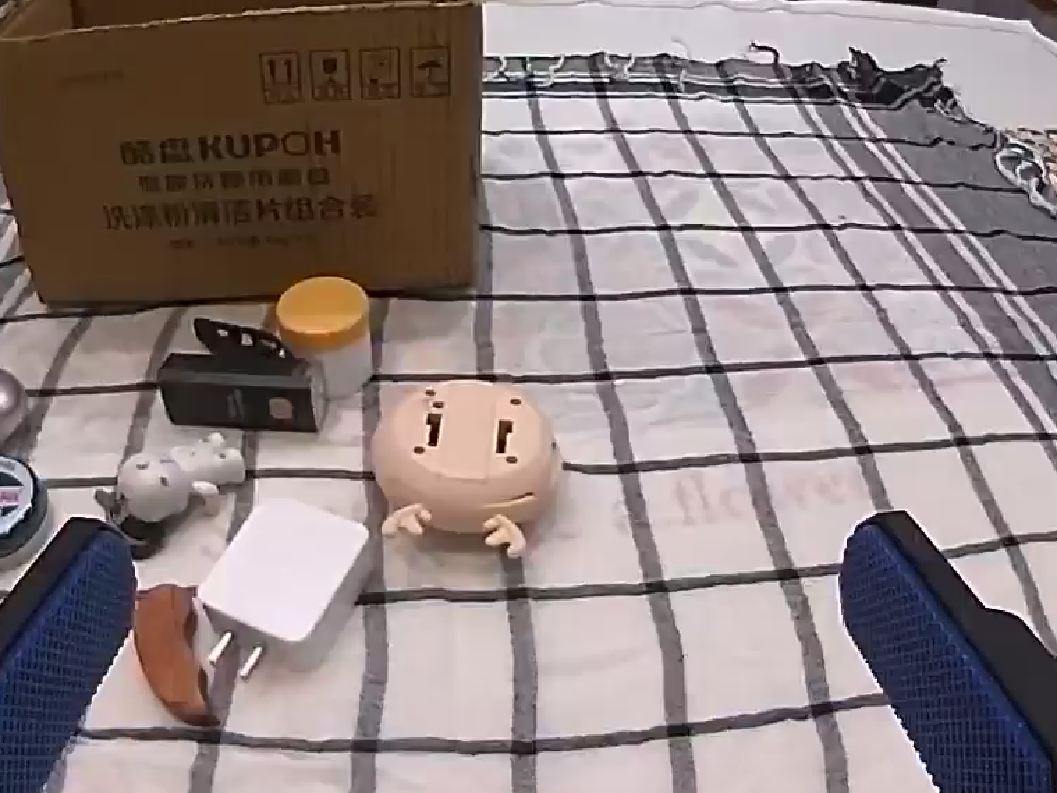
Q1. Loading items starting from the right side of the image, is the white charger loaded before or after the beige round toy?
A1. after

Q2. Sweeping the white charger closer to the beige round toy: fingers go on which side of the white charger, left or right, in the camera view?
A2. left

